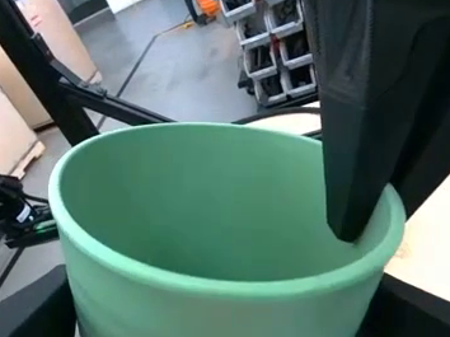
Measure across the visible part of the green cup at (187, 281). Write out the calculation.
Actual size ≈ 5.5 cm
Opposite edges: (70, 281), (378, 281)
Apparent size = 378 − 70 = 308 px
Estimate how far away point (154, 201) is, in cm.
12.8
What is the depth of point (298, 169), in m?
0.118
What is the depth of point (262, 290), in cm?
6.0
